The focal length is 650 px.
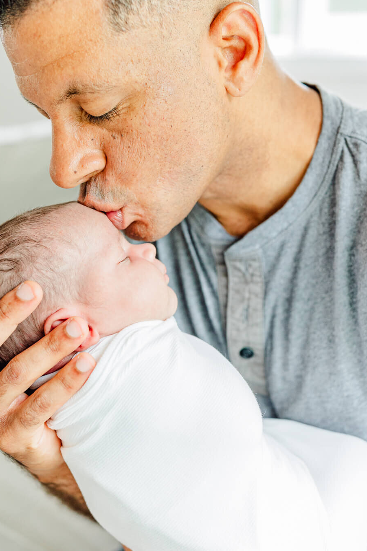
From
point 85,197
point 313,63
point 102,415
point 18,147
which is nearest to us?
point 102,415

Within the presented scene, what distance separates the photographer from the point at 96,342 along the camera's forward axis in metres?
0.96

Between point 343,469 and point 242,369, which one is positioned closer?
point 343,469

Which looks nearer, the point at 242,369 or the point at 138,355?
the point at 138,355

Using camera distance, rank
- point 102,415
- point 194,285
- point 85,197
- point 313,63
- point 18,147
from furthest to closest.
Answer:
point 313,63, point 18,147, point 194,285, point 85,197, point 102,415

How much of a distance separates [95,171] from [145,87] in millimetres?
160

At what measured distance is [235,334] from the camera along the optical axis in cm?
124

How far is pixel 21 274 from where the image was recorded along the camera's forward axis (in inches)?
37.0

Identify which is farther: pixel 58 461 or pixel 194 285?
pixel 194 285

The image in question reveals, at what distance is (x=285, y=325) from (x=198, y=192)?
298 mm

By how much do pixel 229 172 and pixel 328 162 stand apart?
178mm

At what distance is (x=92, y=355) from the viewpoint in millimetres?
938

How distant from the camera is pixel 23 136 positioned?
2058 mm

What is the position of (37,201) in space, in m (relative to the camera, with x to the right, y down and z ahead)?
(-0.42, -0.21, 1.82)

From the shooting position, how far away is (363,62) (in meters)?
2.23

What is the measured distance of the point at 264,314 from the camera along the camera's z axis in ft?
3.98

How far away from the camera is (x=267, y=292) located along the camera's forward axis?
1211 millimetres

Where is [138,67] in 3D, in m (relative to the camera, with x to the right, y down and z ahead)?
(-0.07, -0.31, 0.93)

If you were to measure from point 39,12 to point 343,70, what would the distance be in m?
1.67

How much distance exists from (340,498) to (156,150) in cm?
60

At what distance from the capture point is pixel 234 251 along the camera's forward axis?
121 cm

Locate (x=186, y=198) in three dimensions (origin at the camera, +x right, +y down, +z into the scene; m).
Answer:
(0.00, -0.13, 1.10)

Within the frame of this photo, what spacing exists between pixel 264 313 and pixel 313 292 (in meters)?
0.10
